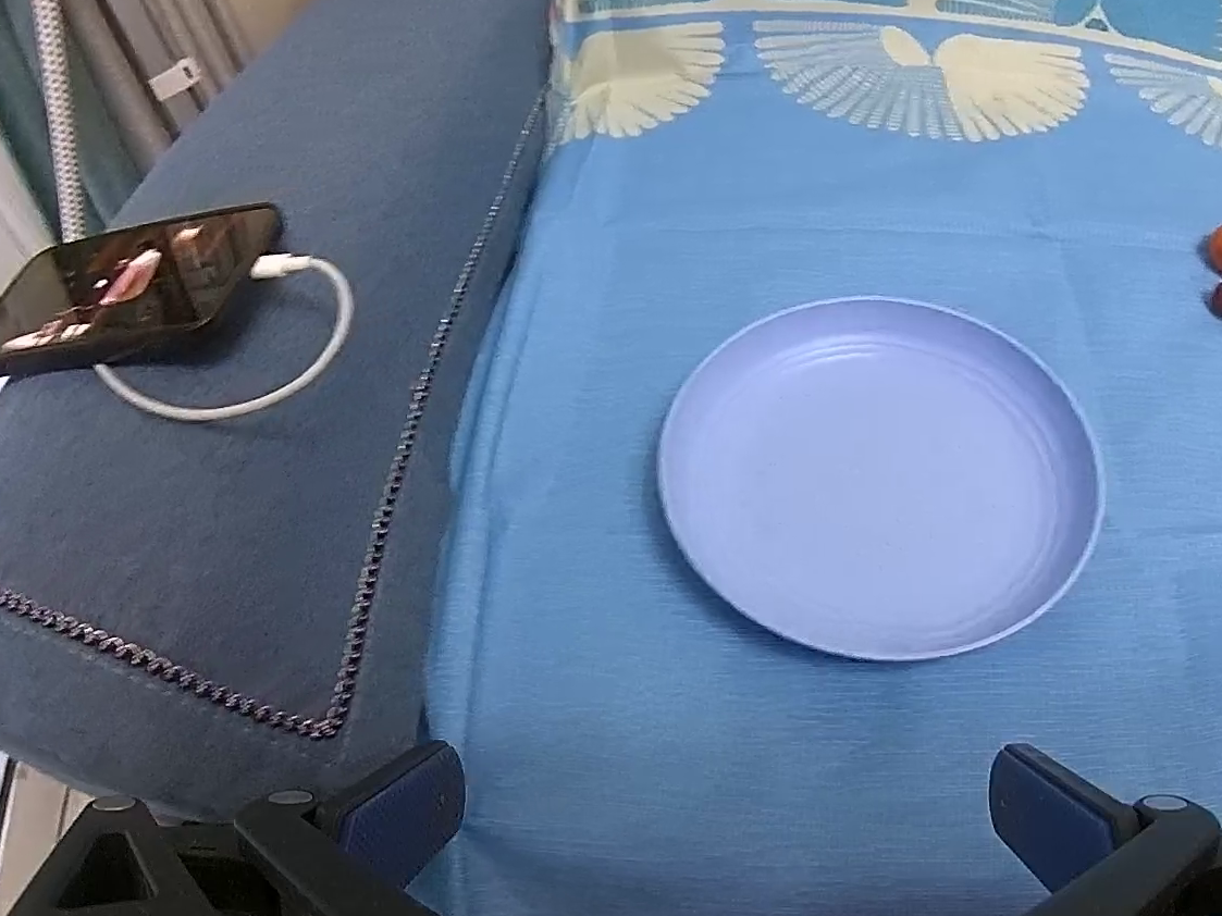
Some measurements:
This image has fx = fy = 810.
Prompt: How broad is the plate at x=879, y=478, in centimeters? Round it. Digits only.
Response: 20

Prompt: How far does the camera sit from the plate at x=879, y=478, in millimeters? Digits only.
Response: 366

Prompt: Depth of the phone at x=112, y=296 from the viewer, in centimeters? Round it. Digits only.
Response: 24

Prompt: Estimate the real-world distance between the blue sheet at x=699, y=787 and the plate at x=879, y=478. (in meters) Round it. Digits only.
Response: 0.16

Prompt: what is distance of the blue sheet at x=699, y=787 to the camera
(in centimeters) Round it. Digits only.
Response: 31

